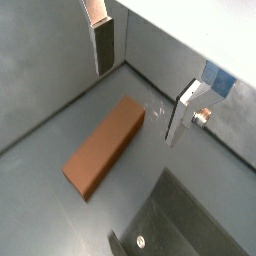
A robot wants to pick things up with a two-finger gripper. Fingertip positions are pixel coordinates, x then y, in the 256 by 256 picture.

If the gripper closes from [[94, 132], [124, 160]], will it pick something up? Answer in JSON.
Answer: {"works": true}

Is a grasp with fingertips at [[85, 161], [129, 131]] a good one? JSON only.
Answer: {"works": false, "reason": "too_narrow"}

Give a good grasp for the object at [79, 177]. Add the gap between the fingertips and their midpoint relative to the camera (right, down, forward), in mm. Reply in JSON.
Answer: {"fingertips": [[90, 129], [129, 163]], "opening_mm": 86, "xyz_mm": [-28, 22, 270]}

